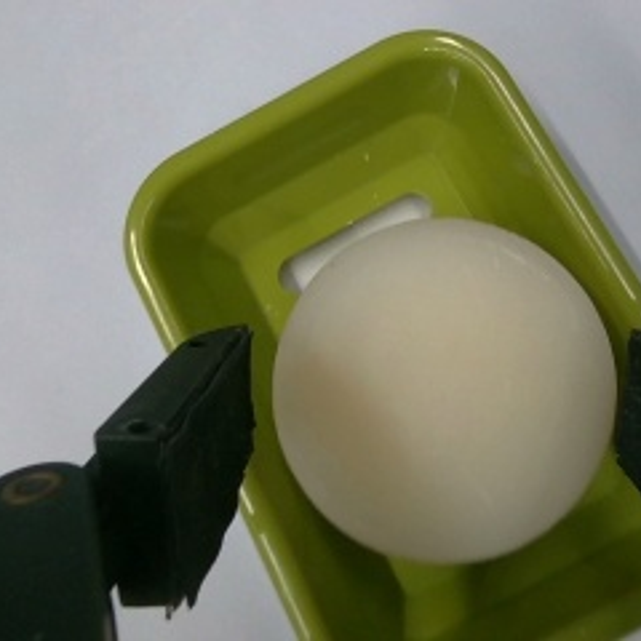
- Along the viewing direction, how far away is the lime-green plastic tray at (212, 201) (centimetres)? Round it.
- 14cm
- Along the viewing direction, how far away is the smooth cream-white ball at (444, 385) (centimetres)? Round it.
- 11cm
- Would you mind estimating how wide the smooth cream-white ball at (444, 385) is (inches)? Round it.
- 2in
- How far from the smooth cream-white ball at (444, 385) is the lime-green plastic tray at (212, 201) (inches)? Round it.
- 3in
